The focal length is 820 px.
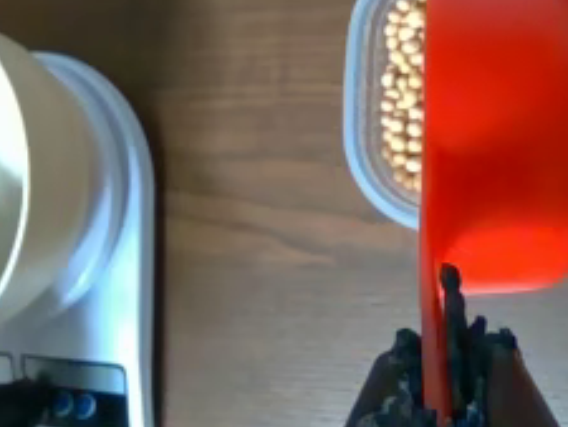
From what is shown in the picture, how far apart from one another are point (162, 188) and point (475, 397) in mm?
392

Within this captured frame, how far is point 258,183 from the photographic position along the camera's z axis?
43.2cm

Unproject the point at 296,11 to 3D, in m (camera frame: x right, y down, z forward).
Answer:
(0.007, -0.104, 0.418)

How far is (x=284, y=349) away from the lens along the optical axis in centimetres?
43.0

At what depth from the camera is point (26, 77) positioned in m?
0.382

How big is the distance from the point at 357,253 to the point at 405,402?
332 millimetres

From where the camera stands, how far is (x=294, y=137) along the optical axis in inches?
16.60

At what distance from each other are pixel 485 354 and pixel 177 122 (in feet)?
1.249

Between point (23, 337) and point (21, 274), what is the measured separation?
4.40 inches

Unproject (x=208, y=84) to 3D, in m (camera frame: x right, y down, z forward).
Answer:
(-0.039, -0.069, 0.443)

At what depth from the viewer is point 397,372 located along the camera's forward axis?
0.276 ft

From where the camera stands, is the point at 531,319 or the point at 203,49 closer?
the point at 531,319

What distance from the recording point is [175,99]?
0.453 metres

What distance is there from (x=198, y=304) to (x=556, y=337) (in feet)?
0.615

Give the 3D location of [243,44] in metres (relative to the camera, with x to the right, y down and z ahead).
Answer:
(-0.020, -0.089, 0.432)

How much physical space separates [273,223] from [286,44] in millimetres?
92

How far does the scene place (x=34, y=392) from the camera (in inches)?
18.31

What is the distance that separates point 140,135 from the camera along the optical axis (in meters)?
0.451

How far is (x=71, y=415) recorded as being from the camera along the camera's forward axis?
0.470m
